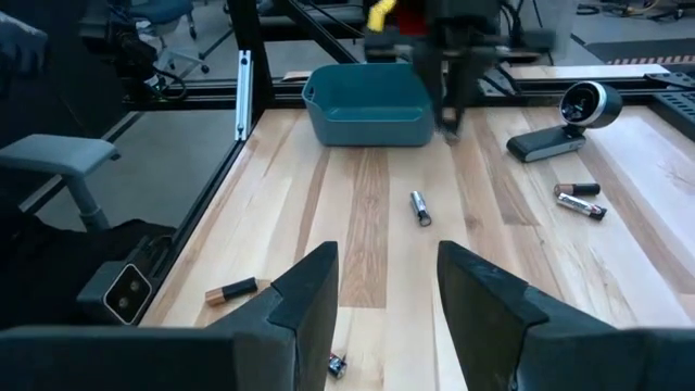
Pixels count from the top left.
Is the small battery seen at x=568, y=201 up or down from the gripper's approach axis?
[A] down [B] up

A

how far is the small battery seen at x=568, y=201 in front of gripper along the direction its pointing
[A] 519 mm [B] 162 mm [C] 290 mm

C

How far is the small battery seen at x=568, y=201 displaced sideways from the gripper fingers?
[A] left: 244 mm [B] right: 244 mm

B

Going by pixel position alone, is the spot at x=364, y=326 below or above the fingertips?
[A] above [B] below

B

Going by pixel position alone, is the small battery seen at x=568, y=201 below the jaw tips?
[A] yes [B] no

B

